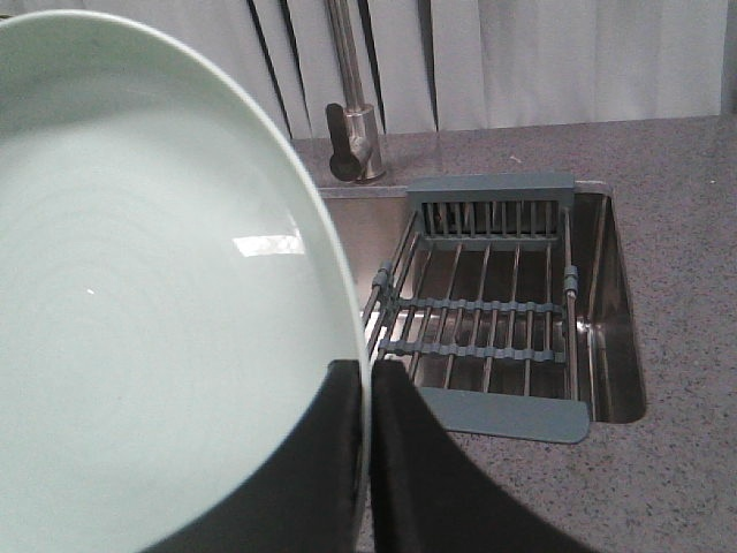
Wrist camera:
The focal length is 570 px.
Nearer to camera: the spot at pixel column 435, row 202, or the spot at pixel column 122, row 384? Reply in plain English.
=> The spot at pixel column 122, row 384 sits closer.
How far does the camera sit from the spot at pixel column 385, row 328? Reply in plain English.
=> 0.616 m or so.
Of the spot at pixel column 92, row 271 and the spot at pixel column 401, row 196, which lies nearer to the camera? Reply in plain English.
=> The spot at pixel column 92, row 271, it seems.
